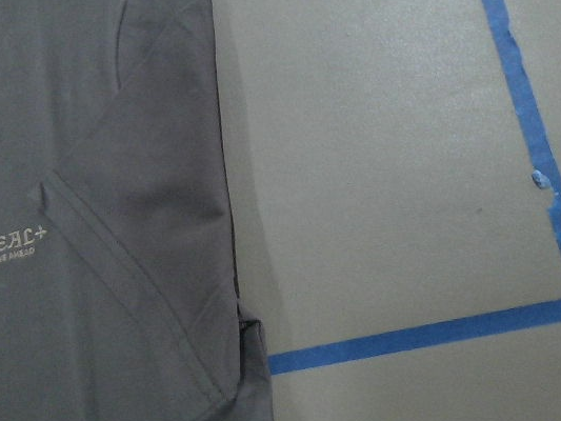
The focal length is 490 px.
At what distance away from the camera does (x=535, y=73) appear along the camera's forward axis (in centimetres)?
23.3

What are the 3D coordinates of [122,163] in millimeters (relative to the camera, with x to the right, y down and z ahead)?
(-91, -27, 285)

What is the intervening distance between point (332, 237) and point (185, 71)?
13.0cm

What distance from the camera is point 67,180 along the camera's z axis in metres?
0.29

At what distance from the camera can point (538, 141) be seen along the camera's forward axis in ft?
0.75

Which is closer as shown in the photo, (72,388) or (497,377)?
(497,377)

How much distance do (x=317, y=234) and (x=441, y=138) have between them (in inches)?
3.09

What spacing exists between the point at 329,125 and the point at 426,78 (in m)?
0.06

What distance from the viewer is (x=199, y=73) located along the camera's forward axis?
283 mm

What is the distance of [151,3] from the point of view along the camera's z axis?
30.2 cm

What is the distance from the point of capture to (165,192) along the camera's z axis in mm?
273

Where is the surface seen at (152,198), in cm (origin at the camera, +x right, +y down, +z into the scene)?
(-7.2, -0.7, 27.5)

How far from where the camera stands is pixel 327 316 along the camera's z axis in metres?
0.24

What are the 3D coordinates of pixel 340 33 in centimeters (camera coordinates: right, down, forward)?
(3.3, -9.7, 26.6)

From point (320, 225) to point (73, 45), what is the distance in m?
0.20

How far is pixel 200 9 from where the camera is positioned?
11.46 inches

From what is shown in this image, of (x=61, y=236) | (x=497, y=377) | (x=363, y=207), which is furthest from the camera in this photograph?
(x=61, y=236)

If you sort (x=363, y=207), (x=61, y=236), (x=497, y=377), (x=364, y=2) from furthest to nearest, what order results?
1. (x=61, y=236)
2. (x=364, y=2)
3. (x=363, y=207)
4. (x=497, y=377)

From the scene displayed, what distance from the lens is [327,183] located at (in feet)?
0.83

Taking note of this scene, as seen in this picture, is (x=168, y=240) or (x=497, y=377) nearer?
(x=497, y=377)

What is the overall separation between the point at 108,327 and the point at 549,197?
0.23 metres

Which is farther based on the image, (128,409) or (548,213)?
(128,409)
